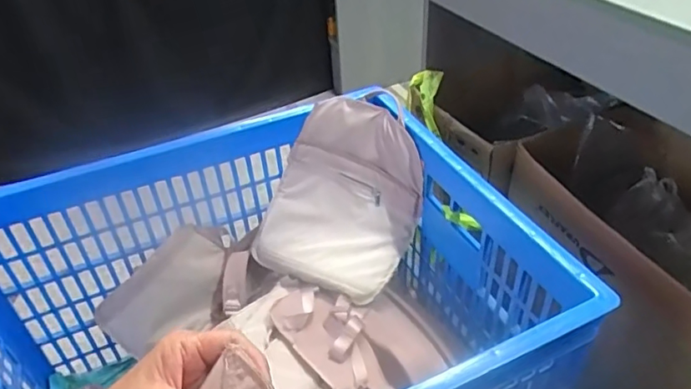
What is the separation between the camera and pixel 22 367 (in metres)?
1.003

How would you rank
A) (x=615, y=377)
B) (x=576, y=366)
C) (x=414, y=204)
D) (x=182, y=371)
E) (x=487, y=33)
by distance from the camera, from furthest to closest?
(x=487, y=33) → (x=414, y=204) → (x=615, y=377) → (x=576, y=366) → (x=182, y=371)

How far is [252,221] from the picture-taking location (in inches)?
43.70

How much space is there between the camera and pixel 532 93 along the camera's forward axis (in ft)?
4.009

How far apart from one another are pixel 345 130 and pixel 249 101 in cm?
127.2

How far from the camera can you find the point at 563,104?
1178 millimetres

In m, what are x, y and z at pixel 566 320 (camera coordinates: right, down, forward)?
(0.252, 0.143, 0.610)

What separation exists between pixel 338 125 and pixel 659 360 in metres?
0.658

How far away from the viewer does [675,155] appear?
3.411 ft

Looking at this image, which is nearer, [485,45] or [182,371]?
[182,371]

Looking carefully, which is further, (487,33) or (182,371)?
(487,33)

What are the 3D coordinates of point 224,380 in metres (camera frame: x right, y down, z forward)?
(-0.071, 0.109, 0.313)

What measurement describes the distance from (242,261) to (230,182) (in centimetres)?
18.2

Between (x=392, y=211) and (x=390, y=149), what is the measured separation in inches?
4.68

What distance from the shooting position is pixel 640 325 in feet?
2.608

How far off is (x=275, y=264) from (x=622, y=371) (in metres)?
0.624

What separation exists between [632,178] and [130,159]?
91.8 centimetres

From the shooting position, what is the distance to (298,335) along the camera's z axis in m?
0.924

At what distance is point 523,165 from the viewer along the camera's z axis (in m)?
0.949

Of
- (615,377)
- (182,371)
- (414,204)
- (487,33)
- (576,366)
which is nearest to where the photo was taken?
(182,371)

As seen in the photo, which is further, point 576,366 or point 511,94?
point 511,94

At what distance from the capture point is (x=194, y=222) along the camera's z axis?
1.088 metres

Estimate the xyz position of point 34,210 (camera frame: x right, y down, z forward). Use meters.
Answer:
(-0.540, 0.028, 0.928)
